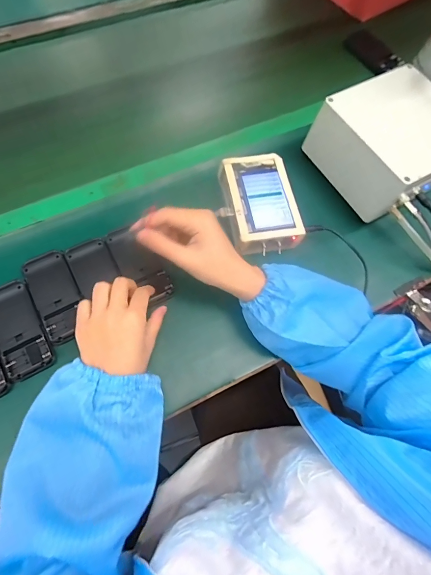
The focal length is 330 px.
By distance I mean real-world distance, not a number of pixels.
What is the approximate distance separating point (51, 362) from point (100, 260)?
140 mm

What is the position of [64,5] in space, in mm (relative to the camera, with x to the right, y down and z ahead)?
(-396, -739, 798)

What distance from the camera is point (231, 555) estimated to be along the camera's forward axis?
291 millimetres

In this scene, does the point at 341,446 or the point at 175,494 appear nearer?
the point at 341,446

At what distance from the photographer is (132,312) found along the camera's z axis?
0.35 m

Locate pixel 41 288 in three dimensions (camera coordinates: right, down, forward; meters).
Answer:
(-0.222, 0.001, 0.405)

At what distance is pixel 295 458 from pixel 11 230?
1.477 feet

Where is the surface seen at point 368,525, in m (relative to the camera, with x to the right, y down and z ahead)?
(0.102, 0.162, 0.250)

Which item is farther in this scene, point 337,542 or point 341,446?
point 341,446

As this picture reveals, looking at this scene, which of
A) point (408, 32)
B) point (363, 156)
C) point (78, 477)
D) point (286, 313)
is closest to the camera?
point (78, 477)

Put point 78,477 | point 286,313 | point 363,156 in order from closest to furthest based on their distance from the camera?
point 78,477
point 286,313
point 363,156

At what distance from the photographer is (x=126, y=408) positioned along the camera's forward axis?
0.34 meters

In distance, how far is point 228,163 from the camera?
47.3cm

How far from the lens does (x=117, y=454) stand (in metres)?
0.32

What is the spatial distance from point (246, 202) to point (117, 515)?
1.250ft

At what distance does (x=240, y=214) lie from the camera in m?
0.45

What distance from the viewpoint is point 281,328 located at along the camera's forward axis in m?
0.37

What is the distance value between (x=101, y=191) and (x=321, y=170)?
33.8 cm

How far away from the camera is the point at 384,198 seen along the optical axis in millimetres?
473

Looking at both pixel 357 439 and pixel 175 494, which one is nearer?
pixel 357 439

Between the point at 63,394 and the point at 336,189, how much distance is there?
1.498 ft

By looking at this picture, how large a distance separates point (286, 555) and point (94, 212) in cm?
46.1

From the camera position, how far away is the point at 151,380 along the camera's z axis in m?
0.36
